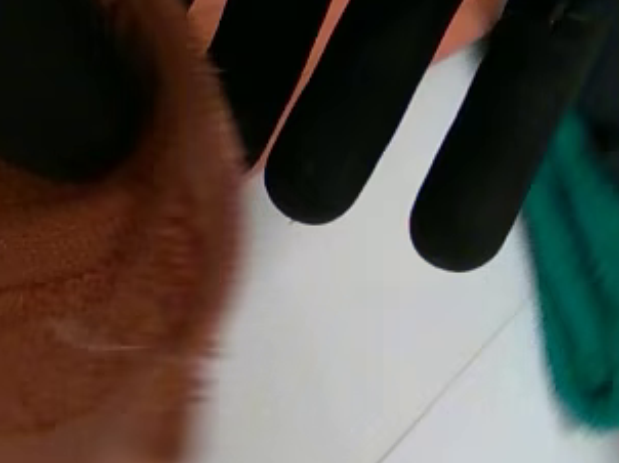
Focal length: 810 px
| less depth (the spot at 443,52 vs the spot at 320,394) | The spot at 320,394 |
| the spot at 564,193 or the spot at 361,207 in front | The spot at 361,207 |
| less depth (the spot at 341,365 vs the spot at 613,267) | The spot at 341,365 |
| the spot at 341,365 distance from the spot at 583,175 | 4.9 inches |
